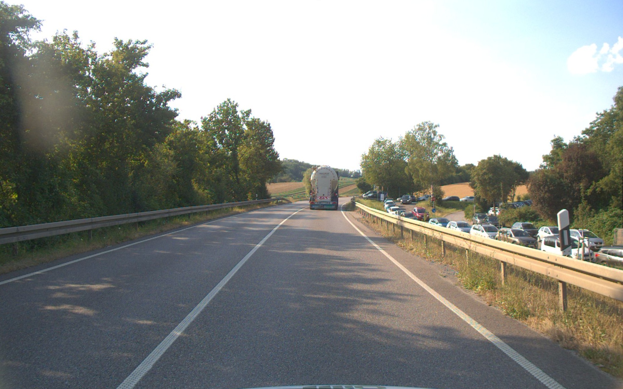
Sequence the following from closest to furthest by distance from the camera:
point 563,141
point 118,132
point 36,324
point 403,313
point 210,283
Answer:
point 36,324 < point 403,313 < point 210,283 < point 118,132 < point 563,141

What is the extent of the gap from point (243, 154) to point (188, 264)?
178ft

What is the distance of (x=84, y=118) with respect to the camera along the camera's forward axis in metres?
17.5

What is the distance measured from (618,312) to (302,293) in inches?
172

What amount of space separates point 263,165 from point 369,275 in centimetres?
5591

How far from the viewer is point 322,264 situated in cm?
1200

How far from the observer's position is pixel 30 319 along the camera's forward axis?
6500mm

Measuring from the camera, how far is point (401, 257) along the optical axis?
13510 millimetres

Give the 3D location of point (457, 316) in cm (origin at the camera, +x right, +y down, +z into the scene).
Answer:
(186, 158, 691)

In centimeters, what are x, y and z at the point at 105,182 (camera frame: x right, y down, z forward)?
(-915, -36, 2277)

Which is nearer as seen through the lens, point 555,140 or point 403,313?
point 403,313

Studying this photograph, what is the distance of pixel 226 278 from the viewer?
31.9 ft

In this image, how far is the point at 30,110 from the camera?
48.7 feet

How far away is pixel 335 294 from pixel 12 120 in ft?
38.4

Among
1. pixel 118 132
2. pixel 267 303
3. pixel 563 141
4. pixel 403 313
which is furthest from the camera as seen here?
pixel 563 141

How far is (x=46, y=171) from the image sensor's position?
1856cm

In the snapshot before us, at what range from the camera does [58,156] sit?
20430 mm

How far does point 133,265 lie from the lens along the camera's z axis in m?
11.7

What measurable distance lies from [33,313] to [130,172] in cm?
2247

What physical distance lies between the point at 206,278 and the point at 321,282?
2131mm

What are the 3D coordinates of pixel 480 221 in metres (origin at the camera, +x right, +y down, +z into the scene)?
(21.18, 3.73, 67.57)

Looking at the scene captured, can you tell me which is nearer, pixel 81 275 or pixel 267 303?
pixel 267 303

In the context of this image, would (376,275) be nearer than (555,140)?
Yes
